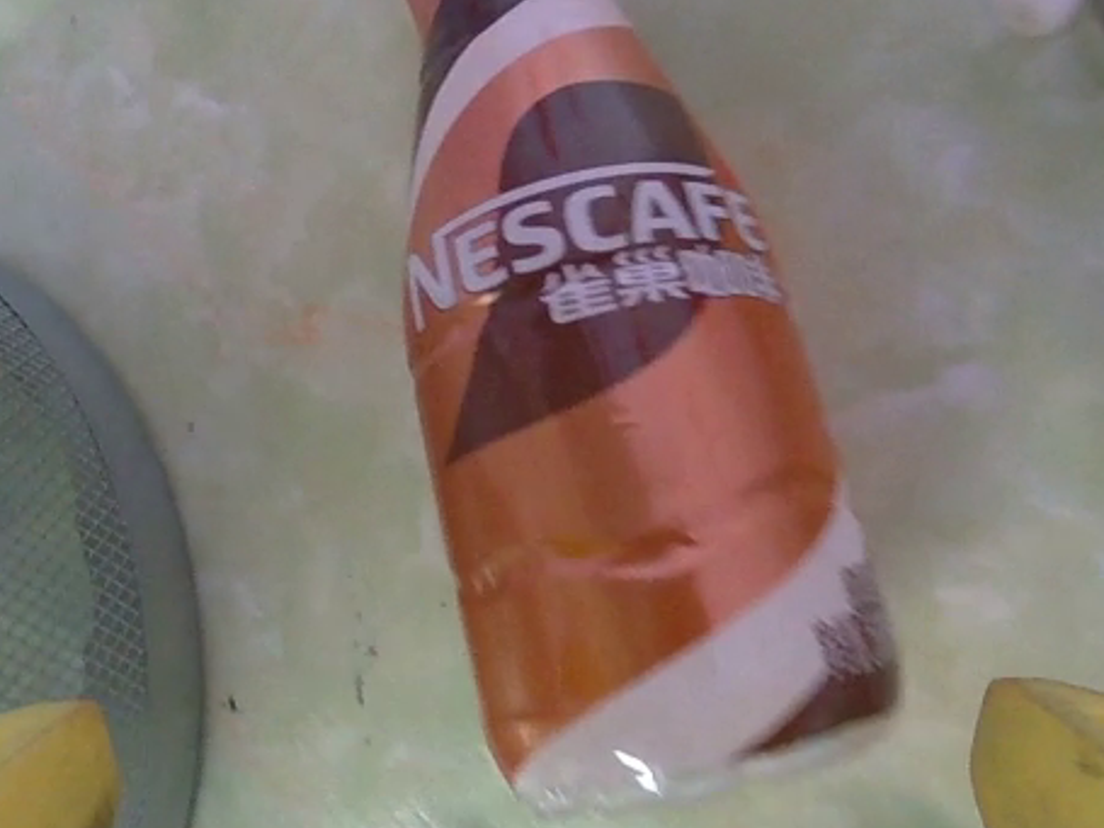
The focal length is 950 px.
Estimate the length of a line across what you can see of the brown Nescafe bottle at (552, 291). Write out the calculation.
Physical size ≈ 5.3 cm
Opposite edges: (405, 336), (760, 228)
Apparent size = √((760 − 405)² + (336 − 228)²) = 371 px
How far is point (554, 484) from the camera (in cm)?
11.5
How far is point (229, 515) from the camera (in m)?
0.201
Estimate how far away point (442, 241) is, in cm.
13.2
